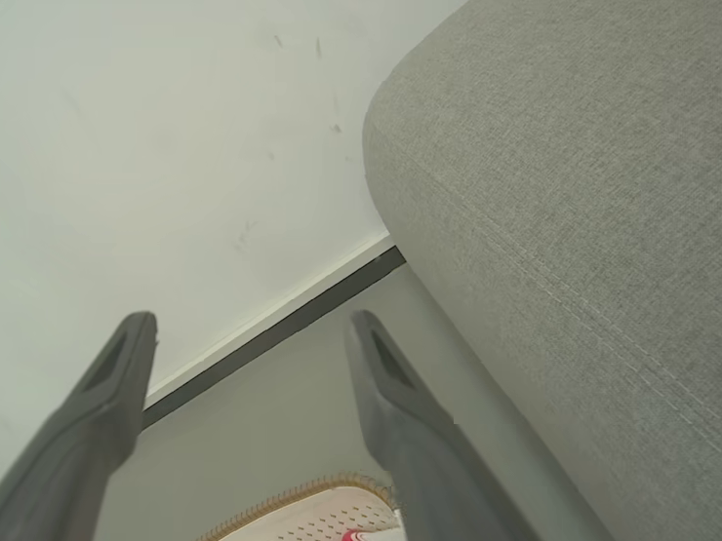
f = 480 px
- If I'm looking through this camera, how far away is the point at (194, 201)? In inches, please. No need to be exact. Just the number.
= 25
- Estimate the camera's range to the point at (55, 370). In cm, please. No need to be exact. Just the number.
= 70
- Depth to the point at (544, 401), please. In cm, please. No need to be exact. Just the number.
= 28
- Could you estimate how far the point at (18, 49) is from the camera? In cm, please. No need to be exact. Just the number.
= 47
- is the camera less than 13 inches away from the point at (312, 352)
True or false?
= false
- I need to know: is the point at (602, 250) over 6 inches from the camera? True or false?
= true
